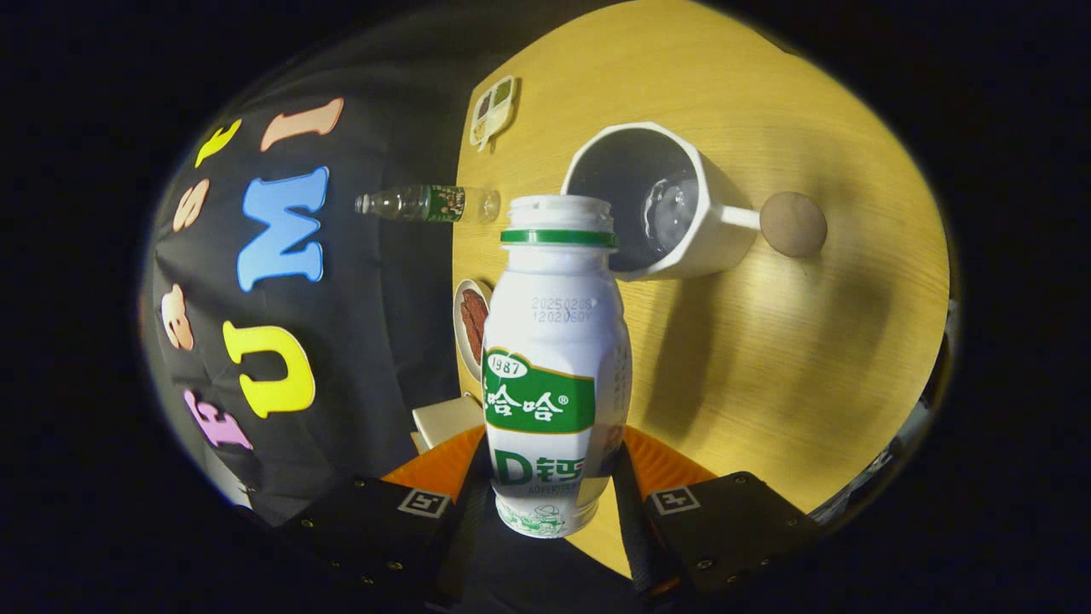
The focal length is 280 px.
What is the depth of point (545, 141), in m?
0.29
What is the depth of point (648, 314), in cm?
22.8
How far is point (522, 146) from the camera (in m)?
0.33
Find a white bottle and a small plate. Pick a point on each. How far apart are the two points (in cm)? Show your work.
White bottle: pixel (558, 355), depth ≈ 7.8 cm
Small plate: pixel (467, 284), depth ≈ 48.9 cm
Difference across the image ≈ 17.9 cm
Depth difference = 48.9 - 7.8 = 41.1 cm
Distance = √(difference across the image² + depth difference²) = √(17.9² + 41.1²) = 44.8 cm
